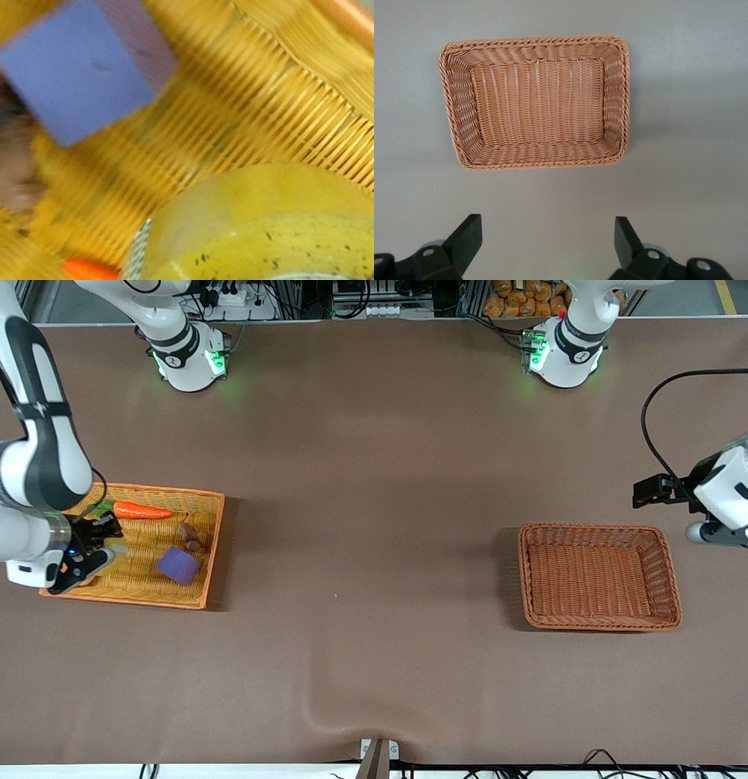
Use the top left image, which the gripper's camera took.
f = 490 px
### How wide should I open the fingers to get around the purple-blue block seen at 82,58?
82 millimetres

